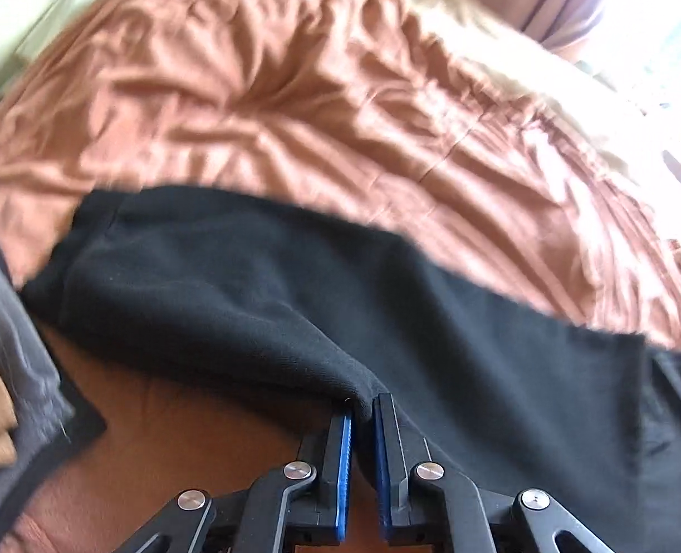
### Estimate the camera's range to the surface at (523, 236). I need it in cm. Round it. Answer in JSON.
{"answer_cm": 29}

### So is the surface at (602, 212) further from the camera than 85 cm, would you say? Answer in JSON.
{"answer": false}

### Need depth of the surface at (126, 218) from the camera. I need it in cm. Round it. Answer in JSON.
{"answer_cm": 18}

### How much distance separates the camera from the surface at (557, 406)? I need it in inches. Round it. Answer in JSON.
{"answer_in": 7}

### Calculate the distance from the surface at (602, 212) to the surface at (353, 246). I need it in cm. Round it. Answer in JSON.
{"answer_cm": 40}

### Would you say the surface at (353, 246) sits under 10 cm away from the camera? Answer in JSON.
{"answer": false}

